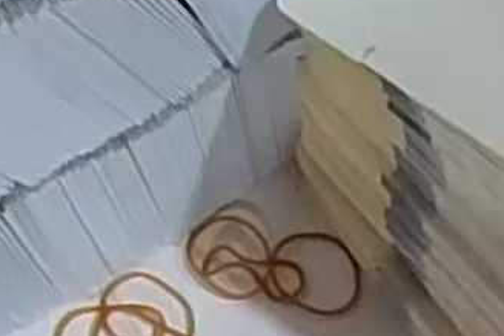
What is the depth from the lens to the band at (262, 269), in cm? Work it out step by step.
Opposite edges: (185, 245), (362, 285)
Real size parallel to the image plane ≈ 7.0 cm
Apparent size = √((362 − 185)² + (285 − 245)²) = 181 px
Focal length ≈ 1100 px
Distance = focal length × real size / apparent size = 1100 × 7.0 / 181 = 42.5 cm
